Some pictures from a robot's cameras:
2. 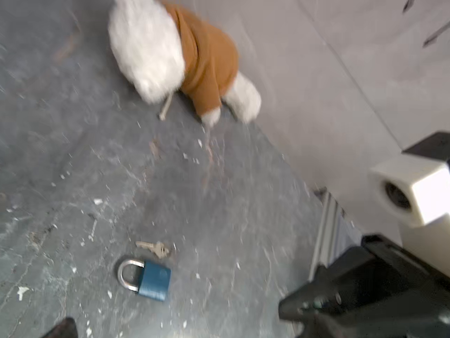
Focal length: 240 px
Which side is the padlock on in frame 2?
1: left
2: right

1

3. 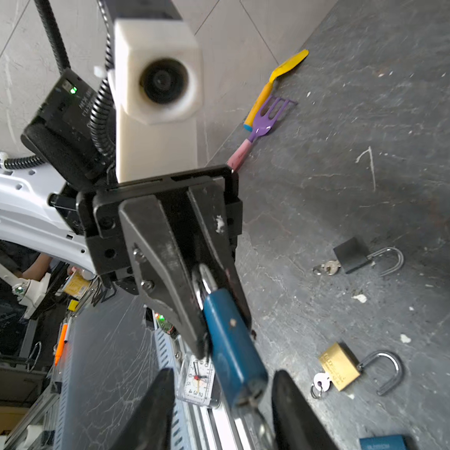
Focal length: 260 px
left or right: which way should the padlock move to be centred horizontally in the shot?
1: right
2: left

2

